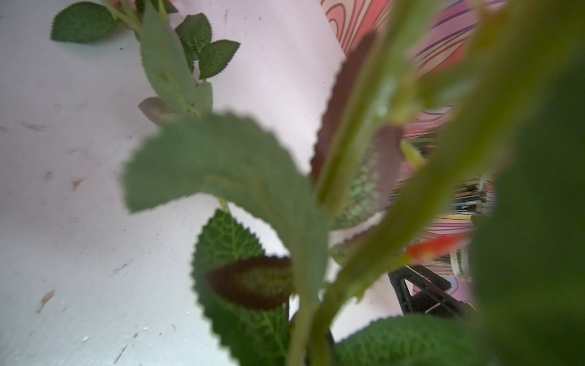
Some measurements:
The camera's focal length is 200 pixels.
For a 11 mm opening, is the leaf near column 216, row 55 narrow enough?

No

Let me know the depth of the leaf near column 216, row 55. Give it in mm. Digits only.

156

